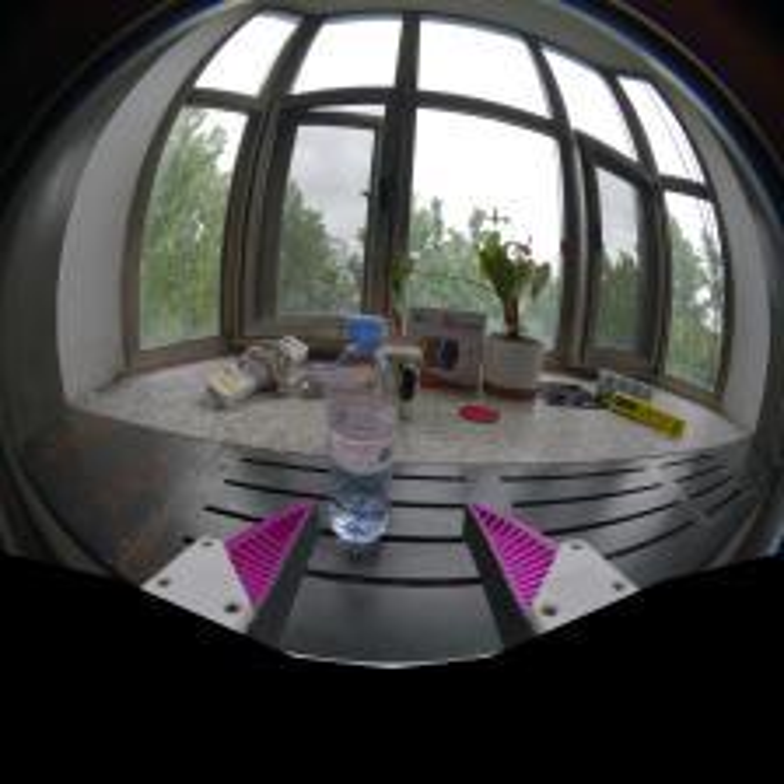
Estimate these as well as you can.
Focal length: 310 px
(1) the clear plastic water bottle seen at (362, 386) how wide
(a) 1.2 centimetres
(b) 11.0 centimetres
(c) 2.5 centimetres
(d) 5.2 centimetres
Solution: (d)
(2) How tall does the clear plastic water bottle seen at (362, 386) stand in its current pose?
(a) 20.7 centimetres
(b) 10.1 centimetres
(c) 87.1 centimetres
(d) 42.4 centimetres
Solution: (a)
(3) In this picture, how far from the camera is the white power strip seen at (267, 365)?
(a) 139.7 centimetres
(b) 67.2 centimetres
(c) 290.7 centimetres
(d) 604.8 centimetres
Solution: (b)
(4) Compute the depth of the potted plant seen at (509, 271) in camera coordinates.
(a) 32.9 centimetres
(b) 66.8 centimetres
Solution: (b)
